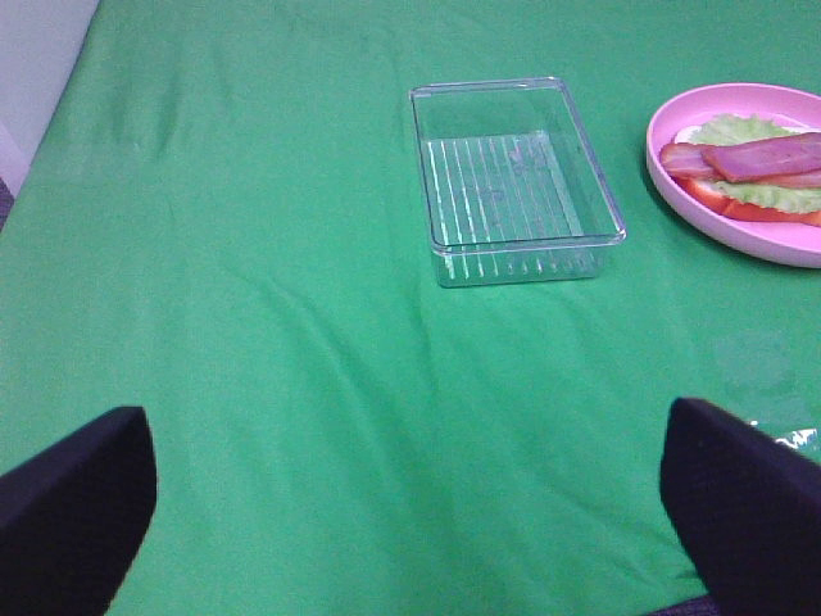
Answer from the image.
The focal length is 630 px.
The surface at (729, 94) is one inch above the table.
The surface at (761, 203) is one inch above the table.
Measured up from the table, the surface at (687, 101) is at one inch.
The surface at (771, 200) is one inch above the table.
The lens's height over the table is fourteen inches.
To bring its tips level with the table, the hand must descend ten inches.
